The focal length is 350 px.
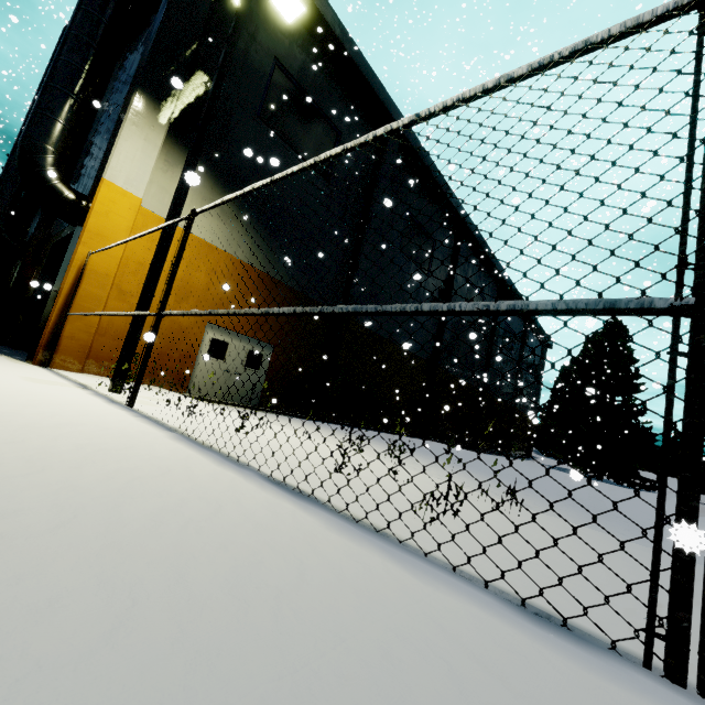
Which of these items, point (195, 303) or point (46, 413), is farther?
point (195, 303)

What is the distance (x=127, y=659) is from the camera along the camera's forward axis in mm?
788

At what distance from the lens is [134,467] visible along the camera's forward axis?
2.21 meters

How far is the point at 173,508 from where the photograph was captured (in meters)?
1.69

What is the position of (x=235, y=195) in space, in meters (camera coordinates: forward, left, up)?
(4.51, 1.50, 2.01)

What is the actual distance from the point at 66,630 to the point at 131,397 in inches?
185

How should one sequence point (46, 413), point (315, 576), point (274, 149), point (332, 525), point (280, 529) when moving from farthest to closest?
point (274, 149), point (46, 413), point (332, 525), point (280, 529), point (315, 576)

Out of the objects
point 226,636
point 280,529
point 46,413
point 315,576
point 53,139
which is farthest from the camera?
point 53,139

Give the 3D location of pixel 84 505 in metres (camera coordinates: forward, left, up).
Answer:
(1.50, 1.14, -0.65)

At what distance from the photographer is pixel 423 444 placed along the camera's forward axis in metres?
1.98

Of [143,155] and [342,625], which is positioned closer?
[342,625]

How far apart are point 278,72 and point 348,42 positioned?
3.65 meters

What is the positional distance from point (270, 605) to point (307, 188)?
1585 centimetres

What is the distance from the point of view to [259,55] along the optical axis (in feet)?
41.7

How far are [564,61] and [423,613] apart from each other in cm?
297

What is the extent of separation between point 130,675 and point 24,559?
60 centimetres

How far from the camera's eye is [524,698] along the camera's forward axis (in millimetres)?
973

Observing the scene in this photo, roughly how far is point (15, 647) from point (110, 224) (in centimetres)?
1095

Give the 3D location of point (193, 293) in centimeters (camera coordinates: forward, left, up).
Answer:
(1152, 520, 193)

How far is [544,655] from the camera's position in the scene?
118cm

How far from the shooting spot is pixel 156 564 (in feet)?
3.91

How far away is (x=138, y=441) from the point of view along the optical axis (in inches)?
114
